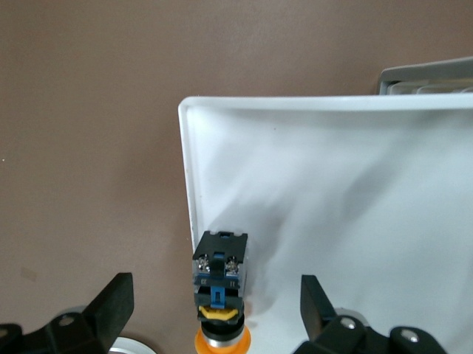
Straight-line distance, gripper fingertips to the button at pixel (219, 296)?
Around 2.3 centimetres.

